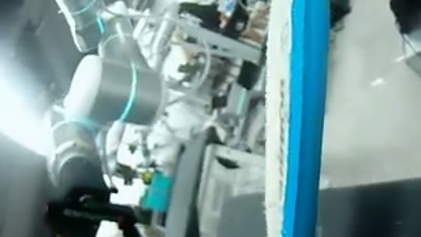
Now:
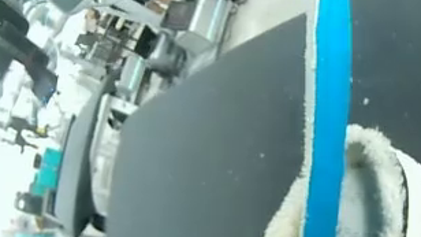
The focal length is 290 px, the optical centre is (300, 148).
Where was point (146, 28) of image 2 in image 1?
[246, 61]
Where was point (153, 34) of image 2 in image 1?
[254, 66]
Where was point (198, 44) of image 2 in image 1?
hidden
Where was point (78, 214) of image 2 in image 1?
out of view
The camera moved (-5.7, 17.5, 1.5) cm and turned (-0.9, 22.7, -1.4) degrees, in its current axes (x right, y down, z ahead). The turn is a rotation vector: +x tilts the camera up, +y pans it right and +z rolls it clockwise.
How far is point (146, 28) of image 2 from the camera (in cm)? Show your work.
Match in image 1: (246, 61)
Lens distortion: too large to triangulate
Depth by eye: about 195.8 cm
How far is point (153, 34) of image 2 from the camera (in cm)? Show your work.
Match in image 1: (254, 66)
Lens distortion: too large to triangulate
Depth by eye: about 200.4 cm
